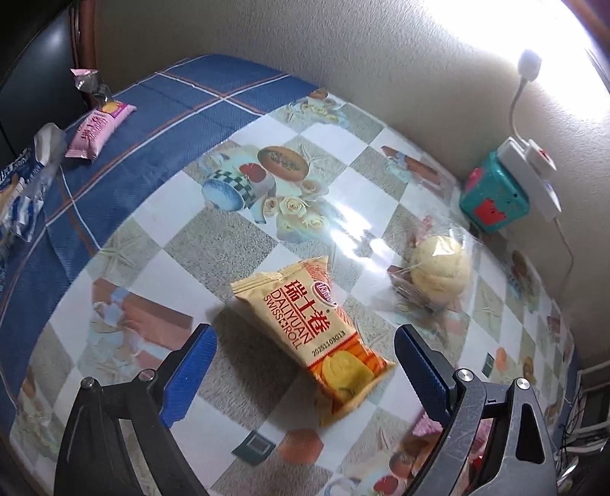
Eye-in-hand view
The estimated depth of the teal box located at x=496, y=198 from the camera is 21.3 centimetres.
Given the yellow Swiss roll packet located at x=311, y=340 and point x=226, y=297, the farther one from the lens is point x=226, y=297.
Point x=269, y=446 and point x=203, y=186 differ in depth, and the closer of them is point x=269, y=446.
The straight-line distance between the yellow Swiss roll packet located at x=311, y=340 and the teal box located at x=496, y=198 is 28.2 centimetres.
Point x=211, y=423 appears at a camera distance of 11.7 centimetres.
